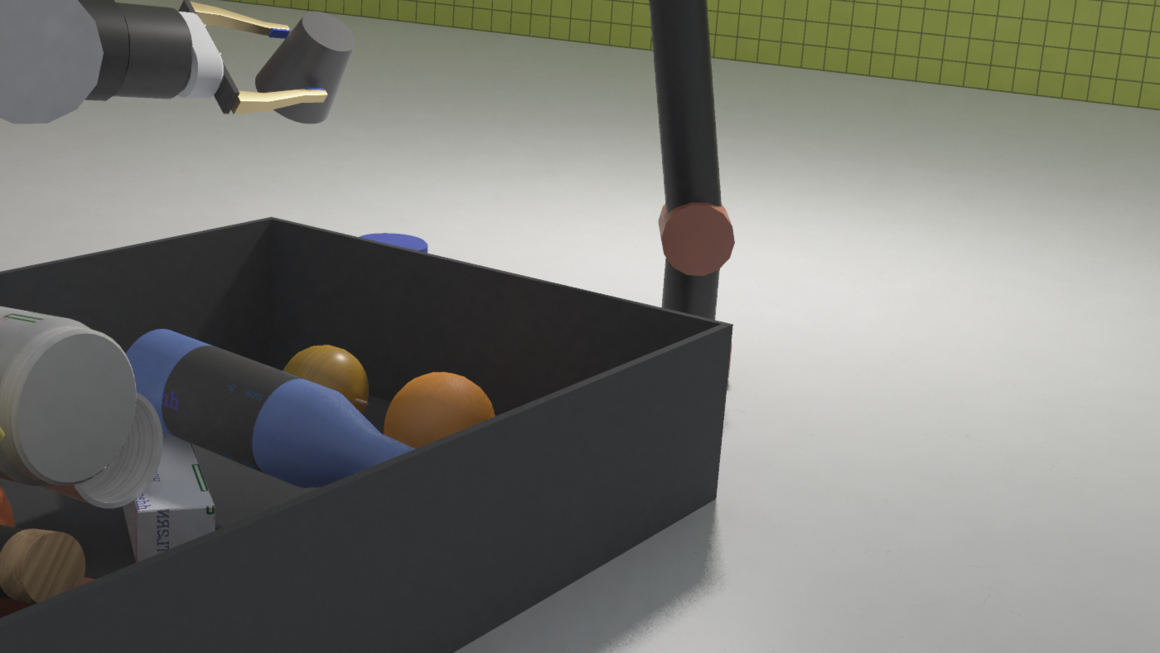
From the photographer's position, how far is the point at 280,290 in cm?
125.5

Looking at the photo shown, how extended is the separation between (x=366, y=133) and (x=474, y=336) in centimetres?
122.5

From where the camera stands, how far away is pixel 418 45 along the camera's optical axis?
3393 millimetres

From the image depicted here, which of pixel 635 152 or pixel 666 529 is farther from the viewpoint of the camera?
pixel 635 152

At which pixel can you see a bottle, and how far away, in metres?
[255,412], 0.945 metres

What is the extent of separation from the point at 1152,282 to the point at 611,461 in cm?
102.4

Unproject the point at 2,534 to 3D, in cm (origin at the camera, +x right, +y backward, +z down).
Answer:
(-23.8, -67.4, 8.6)

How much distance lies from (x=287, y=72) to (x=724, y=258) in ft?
1.394

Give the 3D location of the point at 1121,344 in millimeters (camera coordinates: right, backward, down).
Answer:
(501, -1518, 16)

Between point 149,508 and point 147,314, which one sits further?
point 147,314

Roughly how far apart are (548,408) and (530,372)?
0.851 ft

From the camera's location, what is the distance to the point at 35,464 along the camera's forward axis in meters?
0.776

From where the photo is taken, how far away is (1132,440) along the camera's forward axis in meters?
1.254

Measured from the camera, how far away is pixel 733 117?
2.721 metres

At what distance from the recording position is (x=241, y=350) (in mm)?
1248

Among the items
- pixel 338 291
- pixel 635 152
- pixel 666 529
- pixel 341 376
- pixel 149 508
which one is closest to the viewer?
pixel 149 508

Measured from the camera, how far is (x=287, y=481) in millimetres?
948

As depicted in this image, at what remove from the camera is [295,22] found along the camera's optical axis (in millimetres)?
3640
